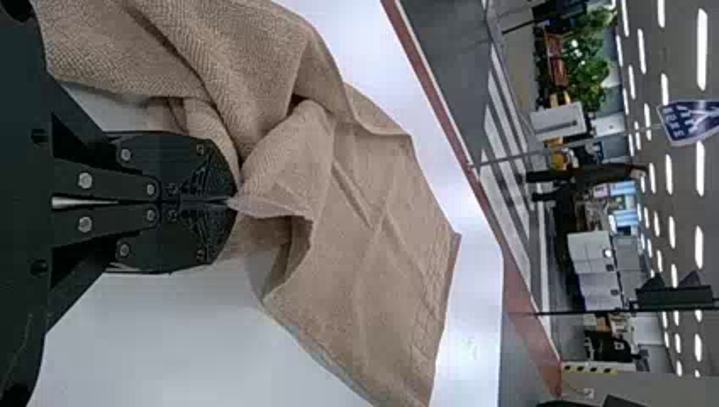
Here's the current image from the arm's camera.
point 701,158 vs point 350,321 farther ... Point 701,158
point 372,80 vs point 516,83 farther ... Point 516,83
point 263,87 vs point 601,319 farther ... Point 601,319
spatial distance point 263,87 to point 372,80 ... 0.248 m
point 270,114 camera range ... 0.318 m
